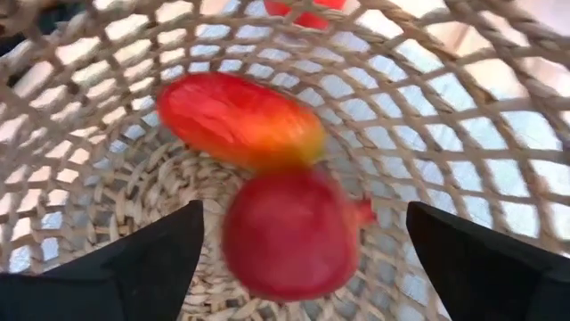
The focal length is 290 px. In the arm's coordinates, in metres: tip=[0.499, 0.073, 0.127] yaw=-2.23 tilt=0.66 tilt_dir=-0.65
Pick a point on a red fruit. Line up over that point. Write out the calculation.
Red fruit: at (290, 234)
Where the gripper would land: (302, 225)
Offset right in the picture: about -0.006 m
Offset up in the picture: about -0.005 m
Picture right, in the arm's axes = (cos(yaw), sin(yaw)) = (cos(-2.23), sin(-2.23)) = (-0.612, -0.790)
Picture up, in the arm's axes = (-sin(yaw), cos(yaw)) = (0.790, -0.612)
Move = offset right * picture right + offset up * picture up = -0.006 * (-0.612, -0.790) + (-0.005) * (0.790, -0.612) = (0.000, 0.008) m
Target = tip + move = (0.499, 0.073) + (0.000, 0.008) = (0.499, 0.081) m
Length of the move = sqrt(0.000^2 + 0.008^2) = 0.008 m
Lined up before the move (within 0.02 m)? 0.008 < 0.02, so yes
